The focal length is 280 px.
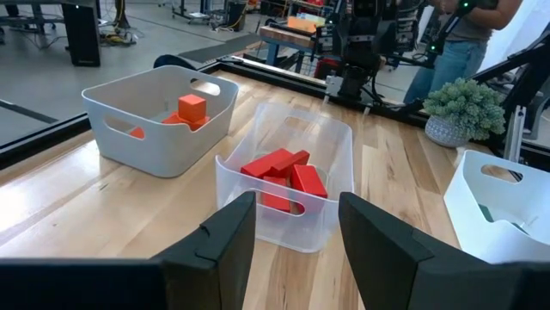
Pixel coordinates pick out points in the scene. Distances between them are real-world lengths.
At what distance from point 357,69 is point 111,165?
1.951 ft

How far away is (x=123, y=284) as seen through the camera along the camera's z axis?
36 mm

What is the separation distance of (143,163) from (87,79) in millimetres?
2689

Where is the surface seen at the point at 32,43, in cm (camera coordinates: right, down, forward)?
(-257.9, -120.1, 290.3)

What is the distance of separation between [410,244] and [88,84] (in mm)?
2914

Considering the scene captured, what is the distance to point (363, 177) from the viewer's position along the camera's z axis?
0.451m

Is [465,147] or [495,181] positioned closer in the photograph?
[495,181]

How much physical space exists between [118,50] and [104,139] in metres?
3.589

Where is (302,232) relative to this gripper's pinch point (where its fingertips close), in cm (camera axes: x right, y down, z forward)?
(1.6, 5.7, 17.6)

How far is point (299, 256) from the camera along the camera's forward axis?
294mm

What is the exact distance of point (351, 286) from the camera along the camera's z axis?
27.5cm

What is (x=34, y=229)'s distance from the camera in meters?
0.257

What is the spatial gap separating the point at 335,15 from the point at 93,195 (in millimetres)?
520

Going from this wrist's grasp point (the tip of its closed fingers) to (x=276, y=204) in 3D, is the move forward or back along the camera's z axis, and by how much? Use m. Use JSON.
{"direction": "forward", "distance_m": 0.190}

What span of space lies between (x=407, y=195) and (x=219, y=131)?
12.29 inches

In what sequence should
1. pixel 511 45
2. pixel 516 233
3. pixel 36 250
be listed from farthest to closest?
pixel 511 45
pixel 516 233
pixel 36 250

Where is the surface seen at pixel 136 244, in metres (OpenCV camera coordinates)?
(-0.136, 0.083, 0.266)

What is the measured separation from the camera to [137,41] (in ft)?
12.046

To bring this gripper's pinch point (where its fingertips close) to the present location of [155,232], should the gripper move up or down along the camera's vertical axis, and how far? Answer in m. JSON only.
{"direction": "down", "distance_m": 0.057}

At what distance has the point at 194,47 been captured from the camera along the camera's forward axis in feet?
12.931

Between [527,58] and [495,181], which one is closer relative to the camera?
[495,181]

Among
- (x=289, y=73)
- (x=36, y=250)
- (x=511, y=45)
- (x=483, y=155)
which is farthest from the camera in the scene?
(x=511, y=45)

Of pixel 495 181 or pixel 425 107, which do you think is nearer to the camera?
pixel 495 181

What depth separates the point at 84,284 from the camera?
3.5cm

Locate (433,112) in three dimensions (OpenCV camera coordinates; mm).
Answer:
(350, -101, 618)

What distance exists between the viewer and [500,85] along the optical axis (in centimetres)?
64.9

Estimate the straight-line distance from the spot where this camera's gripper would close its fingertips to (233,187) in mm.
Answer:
176
